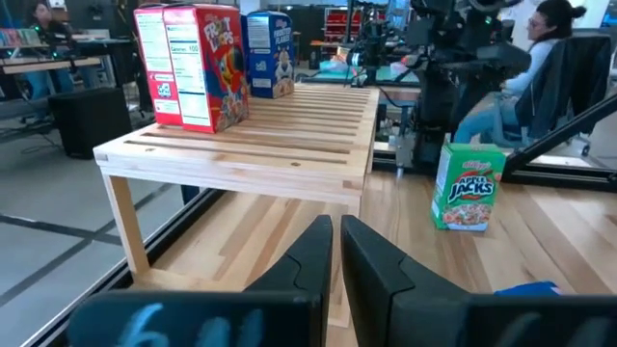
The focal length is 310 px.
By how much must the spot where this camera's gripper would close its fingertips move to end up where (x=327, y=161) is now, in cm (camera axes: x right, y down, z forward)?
(0.4, -3.2, 15.9)

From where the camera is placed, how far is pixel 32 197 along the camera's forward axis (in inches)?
90.46

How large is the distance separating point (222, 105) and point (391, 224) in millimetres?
303

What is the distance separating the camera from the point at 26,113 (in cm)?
280.6

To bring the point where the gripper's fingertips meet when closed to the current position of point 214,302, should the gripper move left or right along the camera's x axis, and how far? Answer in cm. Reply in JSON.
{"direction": "left", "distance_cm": 2.1}

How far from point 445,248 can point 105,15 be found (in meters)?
4.562

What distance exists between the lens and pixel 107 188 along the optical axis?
30.8 cm

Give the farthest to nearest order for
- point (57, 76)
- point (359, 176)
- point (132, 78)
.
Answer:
point (132, 78) → point (57, 76) → point (359, 176)

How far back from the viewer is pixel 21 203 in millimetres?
2198

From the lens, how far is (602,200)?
544 millimetres

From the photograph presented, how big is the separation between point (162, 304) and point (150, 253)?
0.411 m

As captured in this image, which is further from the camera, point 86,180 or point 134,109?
point 134,109

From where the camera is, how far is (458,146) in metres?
0.432

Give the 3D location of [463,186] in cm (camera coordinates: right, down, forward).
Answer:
(21.3, 1.5, 43.4)

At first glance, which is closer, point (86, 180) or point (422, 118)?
point (422, 118)

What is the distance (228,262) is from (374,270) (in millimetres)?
361

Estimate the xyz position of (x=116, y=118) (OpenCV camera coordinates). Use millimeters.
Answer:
(-1952, -583, 3108)

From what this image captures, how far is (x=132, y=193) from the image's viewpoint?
2352 mm

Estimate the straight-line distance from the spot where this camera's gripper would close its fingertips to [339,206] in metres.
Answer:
0.417

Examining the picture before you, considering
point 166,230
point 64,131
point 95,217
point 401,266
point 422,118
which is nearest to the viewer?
point 401,266

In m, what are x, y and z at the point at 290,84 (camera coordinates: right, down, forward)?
(-0.034, -0.156, 0.529)

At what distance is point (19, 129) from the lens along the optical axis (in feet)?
9.744

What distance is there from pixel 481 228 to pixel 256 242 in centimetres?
32.7

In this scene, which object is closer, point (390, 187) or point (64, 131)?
point (390, 187)

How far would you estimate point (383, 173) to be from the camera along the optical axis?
649 millimetres

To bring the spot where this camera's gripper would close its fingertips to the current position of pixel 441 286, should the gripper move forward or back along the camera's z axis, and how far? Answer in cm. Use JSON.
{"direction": "back", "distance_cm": 4.9}

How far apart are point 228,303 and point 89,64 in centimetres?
397.1
